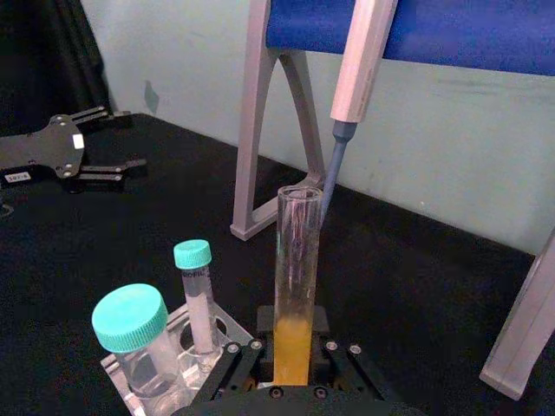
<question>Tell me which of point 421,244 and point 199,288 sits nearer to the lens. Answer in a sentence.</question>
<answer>The closer one is point 199,288.</answer>
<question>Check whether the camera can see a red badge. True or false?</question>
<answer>False</answer>
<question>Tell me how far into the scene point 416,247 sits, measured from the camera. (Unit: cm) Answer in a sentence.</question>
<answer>It's about 37.2 centimeters away.</answer>
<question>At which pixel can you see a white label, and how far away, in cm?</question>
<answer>17,177, 30.3 centimeters</answer>
